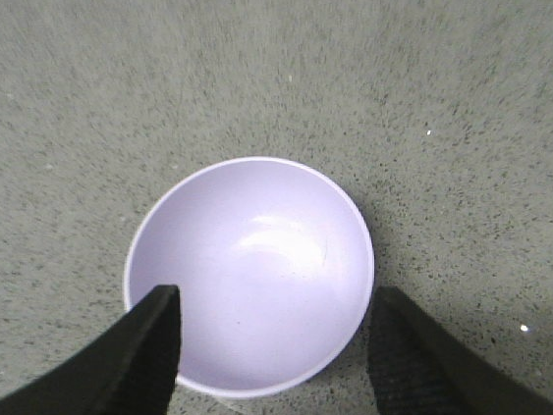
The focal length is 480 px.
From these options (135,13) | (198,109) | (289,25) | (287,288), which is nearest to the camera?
(287,288)

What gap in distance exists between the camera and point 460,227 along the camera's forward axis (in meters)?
0.322

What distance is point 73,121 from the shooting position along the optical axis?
410 millimetres

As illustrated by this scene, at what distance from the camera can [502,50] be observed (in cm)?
39.6

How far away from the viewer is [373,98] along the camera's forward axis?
0.385 meters

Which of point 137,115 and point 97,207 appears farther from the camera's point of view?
point 137,115

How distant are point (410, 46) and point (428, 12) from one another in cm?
4.6

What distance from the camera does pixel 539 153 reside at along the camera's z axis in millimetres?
343

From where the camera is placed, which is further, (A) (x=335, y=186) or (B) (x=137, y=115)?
(B) (x=137, y=115)

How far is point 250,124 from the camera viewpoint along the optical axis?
384mm

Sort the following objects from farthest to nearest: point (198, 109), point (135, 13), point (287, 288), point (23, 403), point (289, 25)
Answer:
point (135, 13)
point (289, 25)
point (198, 109)
point (287, 288)
point (23, 403)

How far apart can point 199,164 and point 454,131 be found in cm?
19.1

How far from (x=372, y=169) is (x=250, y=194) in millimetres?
97

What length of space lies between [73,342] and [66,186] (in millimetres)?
124

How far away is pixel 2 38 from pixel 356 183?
1.242 feet

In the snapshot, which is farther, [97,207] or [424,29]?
[424,29]

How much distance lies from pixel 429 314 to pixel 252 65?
25.0 centimetres

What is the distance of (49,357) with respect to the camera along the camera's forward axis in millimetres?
311

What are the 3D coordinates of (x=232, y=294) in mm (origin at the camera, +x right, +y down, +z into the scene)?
(-27, 54, 301)

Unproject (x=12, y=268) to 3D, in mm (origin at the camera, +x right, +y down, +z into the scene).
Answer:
(-185, 43, 346)

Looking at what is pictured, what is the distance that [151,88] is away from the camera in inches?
16.45

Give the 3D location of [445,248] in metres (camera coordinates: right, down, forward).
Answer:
(0.109, 0.027, 0.315)

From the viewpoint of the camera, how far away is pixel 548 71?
379mm
